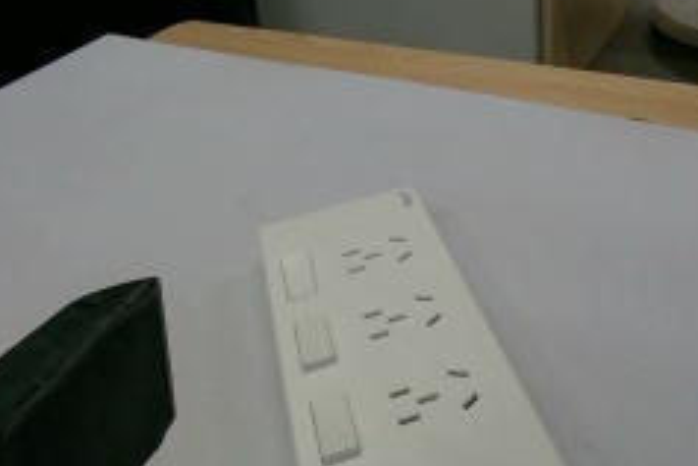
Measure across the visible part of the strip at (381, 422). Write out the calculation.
True size ≈ 8.5 cm
Edges: (293, 440), (524, 395)
Apparent size = √((524 − 293)² + (440 − 395)²) = 235 px
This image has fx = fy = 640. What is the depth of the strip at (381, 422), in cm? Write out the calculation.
Distance = focal length × true size ÷ apparent size = 640 × 8.5 ÷ 235 = 23.1 cm
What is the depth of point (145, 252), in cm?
37.1
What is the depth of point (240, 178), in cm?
42.0
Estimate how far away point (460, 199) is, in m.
0.37
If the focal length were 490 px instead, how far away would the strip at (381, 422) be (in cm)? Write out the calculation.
Distance = focal length × true size ÷ apparent size = 490 × 8.5 ÷ 235 = 17.7 cm
